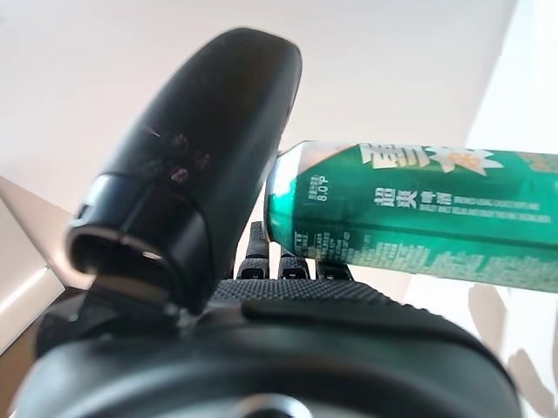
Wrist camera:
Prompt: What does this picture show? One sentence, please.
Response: A close-up view past a black gripper shows a green drink can with white Chinese lettering lying sideways in the frame, against a pale background.

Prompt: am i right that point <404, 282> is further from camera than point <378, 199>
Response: Yes

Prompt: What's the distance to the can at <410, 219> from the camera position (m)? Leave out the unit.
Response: 0.108

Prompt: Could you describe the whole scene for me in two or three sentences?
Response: A dark gripper fills the left and bottom of the view, with a thick finger rising up at an angle. Beside it, a shiny green can with white writing extends in from the right edge. The background is mostly plain and pale, with a bright white area on the right and a darker patch at the lower left.

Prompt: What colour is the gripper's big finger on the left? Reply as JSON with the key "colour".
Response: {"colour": "black"}

